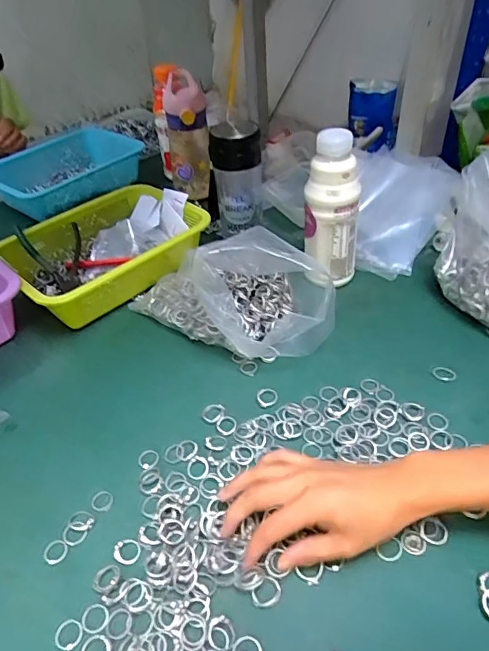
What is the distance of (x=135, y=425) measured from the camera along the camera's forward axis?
0.482 m

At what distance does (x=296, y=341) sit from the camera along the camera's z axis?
53.5cm

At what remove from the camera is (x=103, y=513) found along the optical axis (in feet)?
1.363

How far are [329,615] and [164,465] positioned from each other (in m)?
0.188

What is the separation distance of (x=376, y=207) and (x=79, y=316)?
18.65 inches

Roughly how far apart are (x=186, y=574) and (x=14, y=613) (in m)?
0.134

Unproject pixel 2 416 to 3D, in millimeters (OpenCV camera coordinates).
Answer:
(-261, 98, 504)

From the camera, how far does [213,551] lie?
0.379 metres

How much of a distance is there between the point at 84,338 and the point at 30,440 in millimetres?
147

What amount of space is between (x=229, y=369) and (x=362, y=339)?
6.44 inches

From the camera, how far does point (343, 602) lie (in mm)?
349

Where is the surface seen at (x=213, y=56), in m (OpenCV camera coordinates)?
(-0.158, -1.360, 2.386)

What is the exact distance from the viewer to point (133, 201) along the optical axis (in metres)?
0.750

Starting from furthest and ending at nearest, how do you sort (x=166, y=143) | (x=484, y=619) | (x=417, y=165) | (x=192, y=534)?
(x=166, y=143) > (x=417, y=165) > (x=192, y=534) > (x=484, y=619)

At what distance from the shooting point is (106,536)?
39.9cm

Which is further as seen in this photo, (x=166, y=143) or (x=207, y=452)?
(x=166, y=143)

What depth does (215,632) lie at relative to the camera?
33.9 cm

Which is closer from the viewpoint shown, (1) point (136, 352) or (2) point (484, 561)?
(2) point (484, 561)

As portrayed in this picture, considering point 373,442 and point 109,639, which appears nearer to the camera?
point 109,639

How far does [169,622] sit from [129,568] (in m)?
0.054

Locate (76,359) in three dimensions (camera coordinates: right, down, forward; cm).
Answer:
(-19.8, 4.0, 55.3)

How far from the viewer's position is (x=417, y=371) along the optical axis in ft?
1.690

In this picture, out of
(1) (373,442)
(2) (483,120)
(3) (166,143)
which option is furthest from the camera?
(2) (483,120)
